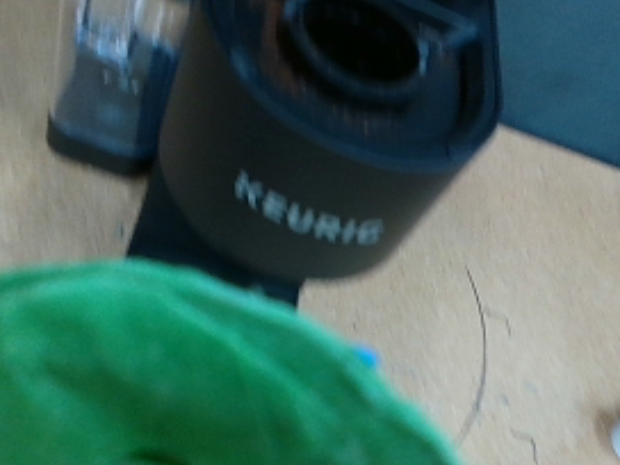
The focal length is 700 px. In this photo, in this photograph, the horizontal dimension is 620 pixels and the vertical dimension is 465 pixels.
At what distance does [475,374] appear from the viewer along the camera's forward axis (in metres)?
0.54

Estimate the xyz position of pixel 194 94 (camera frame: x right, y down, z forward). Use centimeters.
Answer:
(-4.1, -4.9, 24.8)

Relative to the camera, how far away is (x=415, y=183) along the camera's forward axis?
239 millimetres

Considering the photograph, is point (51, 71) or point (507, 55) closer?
point (51, 71)

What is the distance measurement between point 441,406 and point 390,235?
280mm

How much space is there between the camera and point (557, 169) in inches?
28.28

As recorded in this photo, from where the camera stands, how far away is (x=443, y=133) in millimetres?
254

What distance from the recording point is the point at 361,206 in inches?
9.62

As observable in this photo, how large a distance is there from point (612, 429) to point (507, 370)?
9.7 cm

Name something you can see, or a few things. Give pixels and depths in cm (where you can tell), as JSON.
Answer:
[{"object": "open chamber", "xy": [365, 51], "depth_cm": 27.7}, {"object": "blurred green mass", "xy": [149, 393]}]

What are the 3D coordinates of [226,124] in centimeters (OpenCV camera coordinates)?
(-2.8, -3.7, 23.9)

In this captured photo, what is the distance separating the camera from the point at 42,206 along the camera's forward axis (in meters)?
0.48

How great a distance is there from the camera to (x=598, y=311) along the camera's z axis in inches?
24.59

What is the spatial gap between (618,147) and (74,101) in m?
0.58

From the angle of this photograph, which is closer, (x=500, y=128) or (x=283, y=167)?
(x=283, y=167)

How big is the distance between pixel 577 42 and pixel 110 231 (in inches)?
18.80

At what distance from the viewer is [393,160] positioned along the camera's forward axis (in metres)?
0.23

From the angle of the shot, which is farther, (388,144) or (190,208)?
(190,208)
